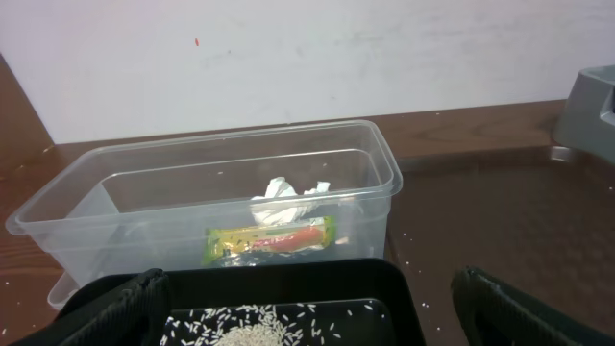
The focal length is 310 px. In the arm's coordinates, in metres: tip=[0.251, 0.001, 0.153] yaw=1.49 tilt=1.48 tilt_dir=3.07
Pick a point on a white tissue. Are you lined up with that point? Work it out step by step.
White tissue: pixel (274, 216)
Where the gripper would land, going straight down: below the picture
Gap right in the picture: about -0.033 m
Gap up in the picture: about 0.125 m
Picture right, in the arm's axes = (cos(yaw), sin(yaw)) = (cos(1.49), sin(1.49)) = (0.081, 0.997)
Picture up, in the arm's axes = (-sin(yaw), cos(yaw)) = (-0.997, 0.081)
Move = gap right * picture right + gap up * picture up = -0.033 * (0.081, 0.997) + 0.125 * (-0.997, 0.081) = (-0.127, -0.023) m
Target = tip + move = (0.251, 0.001) + (-0.127, -0.023) = (0.124, -0.022) m
Length of the move = sqrt((-0.127)^2 + (-0.023)^2) = 0.129 m
Lined up (within 0.02 m)? 0.129 >= 0.02, so no
